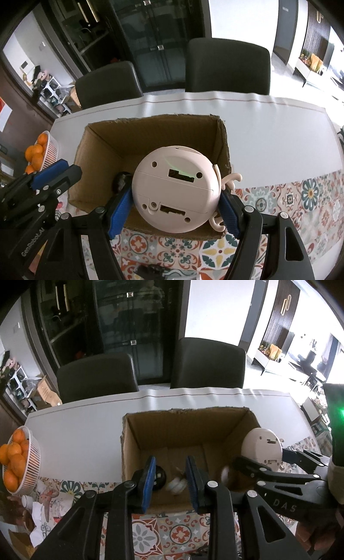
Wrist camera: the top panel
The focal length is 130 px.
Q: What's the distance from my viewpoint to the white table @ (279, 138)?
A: 28.1 centimetres
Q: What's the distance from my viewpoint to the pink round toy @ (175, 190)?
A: 8.8 centimetres
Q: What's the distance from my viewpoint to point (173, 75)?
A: 132.4 centimetres
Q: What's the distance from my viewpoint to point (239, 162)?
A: 28.1 centimetres
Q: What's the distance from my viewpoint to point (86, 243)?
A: 24.7 centimetres
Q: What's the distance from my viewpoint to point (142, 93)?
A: 46.4 centimetres
